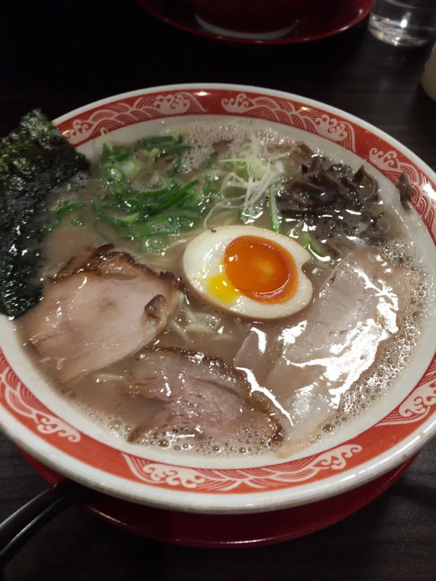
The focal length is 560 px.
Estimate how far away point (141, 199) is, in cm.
26.3
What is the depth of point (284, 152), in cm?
28.5
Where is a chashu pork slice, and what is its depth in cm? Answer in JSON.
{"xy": [338, 339], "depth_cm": 21.8}
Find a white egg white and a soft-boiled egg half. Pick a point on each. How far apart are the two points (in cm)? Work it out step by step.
White egg white: at (211, 266), depth ≈ 23.3 cm
Soft-boiled egg half: at (248, 272), depth ≈ 23.4 cm
Offset in the image plane ≈ 1.5 cm
Depth offset = 23.4 - 23.3 = 0.1 cm
Distance = sqrt(offset in the image plane^2 + depth offset^2) = sqrt(1.5^2 + 0.1^2) = 1.5 cm
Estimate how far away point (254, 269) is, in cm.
23.4
